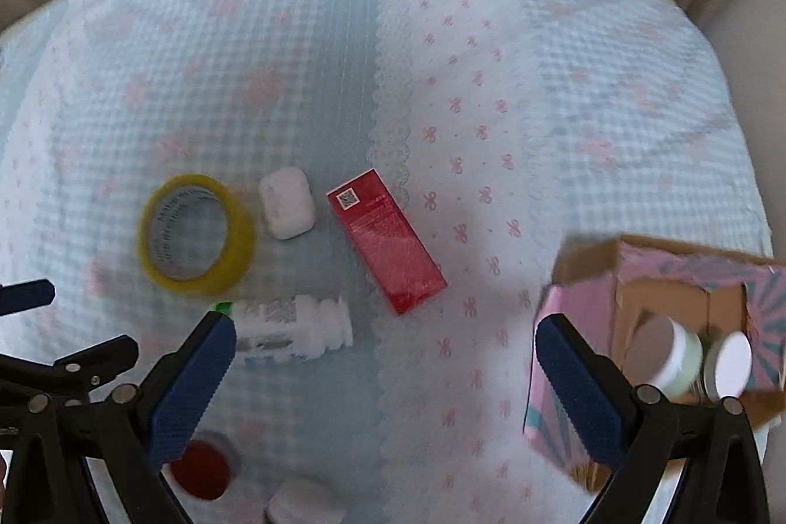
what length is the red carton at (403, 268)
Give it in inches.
3.8
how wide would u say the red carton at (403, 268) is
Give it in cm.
3.7
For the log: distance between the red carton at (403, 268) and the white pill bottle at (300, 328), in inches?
3.1
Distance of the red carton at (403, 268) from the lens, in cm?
23.1
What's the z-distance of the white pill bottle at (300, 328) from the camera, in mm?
224
